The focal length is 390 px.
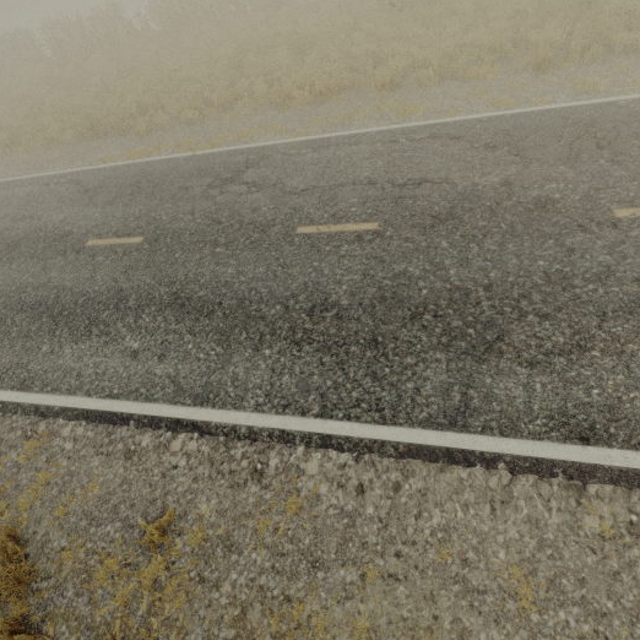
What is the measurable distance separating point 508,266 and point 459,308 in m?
1.01

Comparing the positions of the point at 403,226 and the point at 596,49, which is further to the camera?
the point at 596,49

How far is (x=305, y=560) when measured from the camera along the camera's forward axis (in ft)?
13.6

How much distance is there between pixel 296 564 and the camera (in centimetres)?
416

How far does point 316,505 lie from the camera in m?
4.47

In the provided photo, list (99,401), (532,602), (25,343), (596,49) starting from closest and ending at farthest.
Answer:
(532,602)
(99,401)
(25,343)
(596,49)

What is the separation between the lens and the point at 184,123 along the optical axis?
12.5m

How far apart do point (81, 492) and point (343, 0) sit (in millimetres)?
19049

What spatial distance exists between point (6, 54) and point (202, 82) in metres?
21.2

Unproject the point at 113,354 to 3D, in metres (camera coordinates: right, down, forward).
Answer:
(-3.39, 0.58, 6.51)

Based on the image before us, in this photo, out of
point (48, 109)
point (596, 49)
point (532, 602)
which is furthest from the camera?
point (48, 109)

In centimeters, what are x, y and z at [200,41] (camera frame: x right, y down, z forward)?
(-532, -1245, 1770)

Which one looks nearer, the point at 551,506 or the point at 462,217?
the point at 551,506

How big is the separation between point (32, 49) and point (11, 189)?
16844mm

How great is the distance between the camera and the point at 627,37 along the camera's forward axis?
9122 mm

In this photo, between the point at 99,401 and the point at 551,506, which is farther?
the point at 99,401

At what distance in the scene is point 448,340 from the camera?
511 centimetres

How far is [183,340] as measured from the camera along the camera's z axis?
6311 mm

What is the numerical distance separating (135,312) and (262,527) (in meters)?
4.42

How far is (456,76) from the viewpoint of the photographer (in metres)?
10.1

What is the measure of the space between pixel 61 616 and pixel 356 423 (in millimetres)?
3929

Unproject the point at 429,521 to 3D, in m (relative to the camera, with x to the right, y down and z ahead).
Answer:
(1.16, 2.12, 4.09)

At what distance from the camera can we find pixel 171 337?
252 inches
